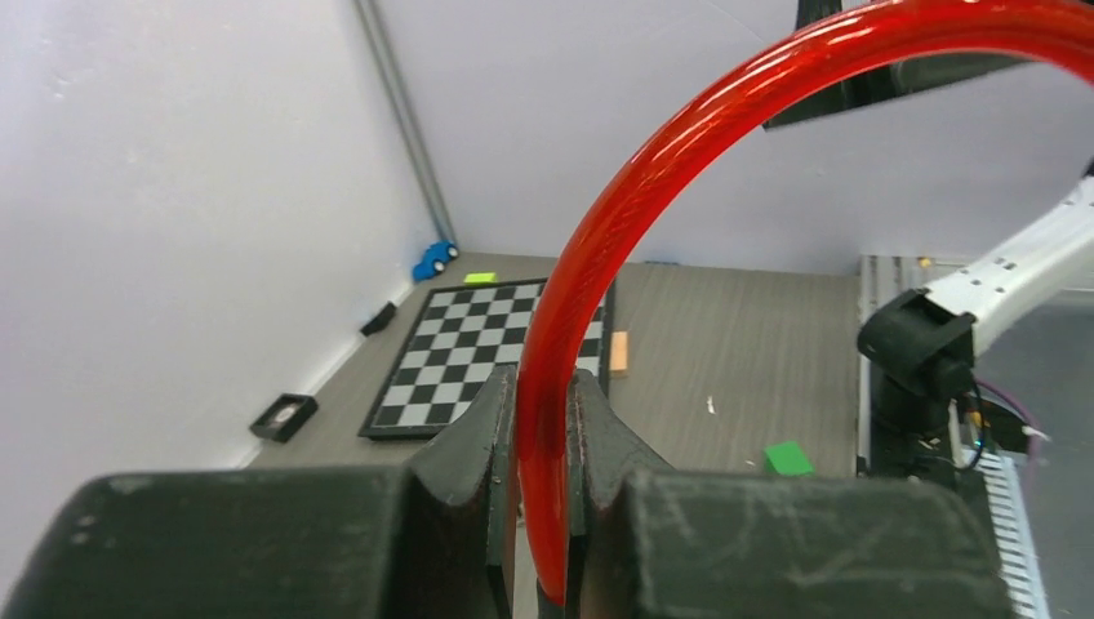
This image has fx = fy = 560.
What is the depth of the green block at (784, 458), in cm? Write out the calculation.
Real size ≈ 3.8 cm
Edges: (765, 458), (806, 458)
Size in the image = 806 - 765 = 41 px
Distance from the camera = focal length * real size / size in the image = 560 * 3.8 / 41 = 51.9 cm
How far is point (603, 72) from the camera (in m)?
0.787
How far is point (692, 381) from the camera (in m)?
0.688
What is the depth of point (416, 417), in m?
0.708
